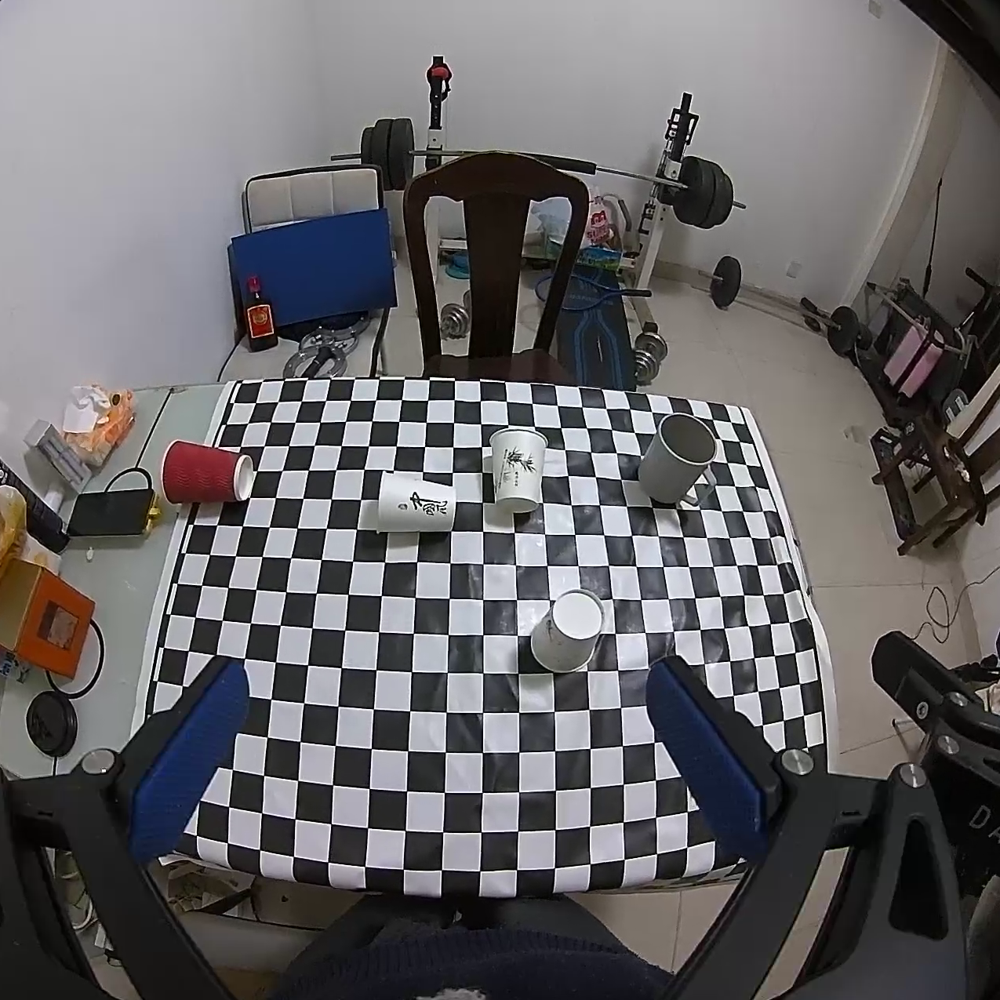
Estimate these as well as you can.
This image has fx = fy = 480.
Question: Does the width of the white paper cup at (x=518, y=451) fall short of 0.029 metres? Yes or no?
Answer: No.

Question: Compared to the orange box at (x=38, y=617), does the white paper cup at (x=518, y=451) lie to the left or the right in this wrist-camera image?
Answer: right

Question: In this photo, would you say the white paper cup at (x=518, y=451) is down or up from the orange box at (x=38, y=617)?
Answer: up

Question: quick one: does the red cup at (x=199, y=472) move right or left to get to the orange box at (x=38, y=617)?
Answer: left

